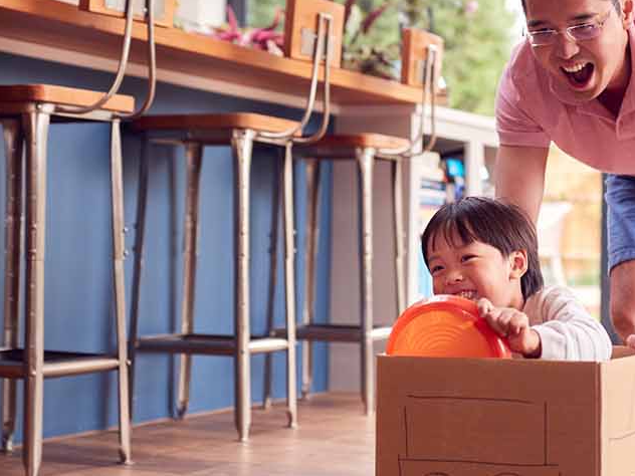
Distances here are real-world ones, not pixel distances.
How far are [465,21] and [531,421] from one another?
6586 millimetres

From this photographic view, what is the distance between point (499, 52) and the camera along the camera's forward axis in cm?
799

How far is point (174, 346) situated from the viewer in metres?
3.51

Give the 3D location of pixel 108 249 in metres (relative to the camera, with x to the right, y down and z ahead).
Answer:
(-0.50, 0.03, 3.64)

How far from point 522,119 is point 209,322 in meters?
2.00

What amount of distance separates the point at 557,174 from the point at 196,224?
11.1 feet

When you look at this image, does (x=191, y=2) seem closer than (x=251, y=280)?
No

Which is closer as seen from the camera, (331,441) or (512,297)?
(512,297)

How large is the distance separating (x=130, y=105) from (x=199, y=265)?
3.73 feet

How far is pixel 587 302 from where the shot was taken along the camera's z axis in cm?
676

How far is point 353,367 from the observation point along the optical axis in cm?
464

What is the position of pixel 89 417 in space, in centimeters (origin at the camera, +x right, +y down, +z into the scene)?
(-53, 42, 358)

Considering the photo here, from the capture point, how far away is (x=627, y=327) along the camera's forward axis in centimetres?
262

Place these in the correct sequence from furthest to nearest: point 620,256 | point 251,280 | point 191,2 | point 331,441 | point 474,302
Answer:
1. point 191,2
2. point 251,280
3. point 331,441
4. point 620,256
5. point 474,302

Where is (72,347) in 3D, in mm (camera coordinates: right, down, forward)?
(-565, 254, 3530)

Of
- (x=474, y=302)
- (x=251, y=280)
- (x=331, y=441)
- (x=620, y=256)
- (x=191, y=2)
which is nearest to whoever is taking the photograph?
(x=474, y=302)

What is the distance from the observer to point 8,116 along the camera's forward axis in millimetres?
2956

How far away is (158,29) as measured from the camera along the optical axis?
10.3ft

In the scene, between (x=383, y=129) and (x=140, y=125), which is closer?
(x=140, y=125)

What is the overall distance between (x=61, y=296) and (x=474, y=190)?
5.74 ft

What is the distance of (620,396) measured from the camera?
163 centimetres

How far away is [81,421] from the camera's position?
11.6 ft

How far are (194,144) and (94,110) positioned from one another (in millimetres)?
781
